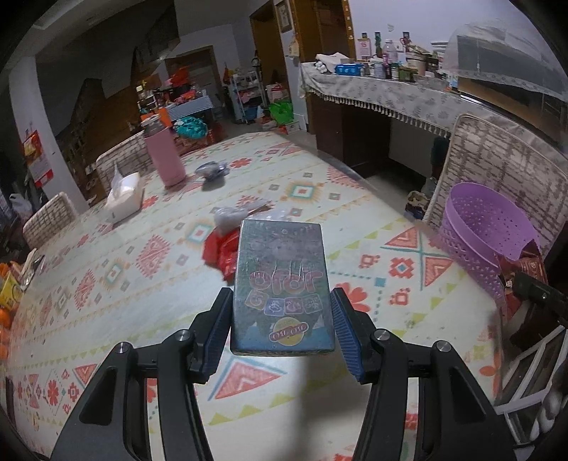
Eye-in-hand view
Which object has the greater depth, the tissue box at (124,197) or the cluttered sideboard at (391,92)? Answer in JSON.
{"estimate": "cluttered sideboard"}

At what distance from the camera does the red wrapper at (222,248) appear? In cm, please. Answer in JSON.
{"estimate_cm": 27.3}

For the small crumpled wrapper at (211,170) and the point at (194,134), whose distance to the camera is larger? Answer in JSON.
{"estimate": "point at (194,134)"}

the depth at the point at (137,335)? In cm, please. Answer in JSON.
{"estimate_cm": 21.4}

